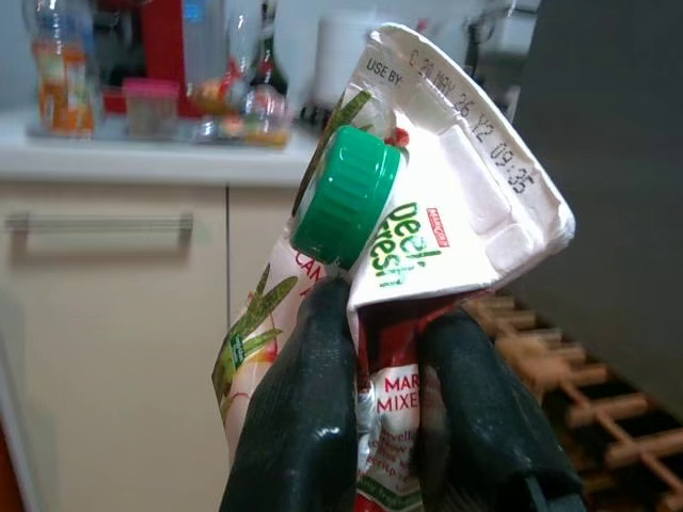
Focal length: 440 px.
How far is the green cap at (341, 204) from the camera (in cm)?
8.4
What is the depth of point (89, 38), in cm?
55.2
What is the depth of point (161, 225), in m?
0.56
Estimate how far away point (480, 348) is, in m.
0.07
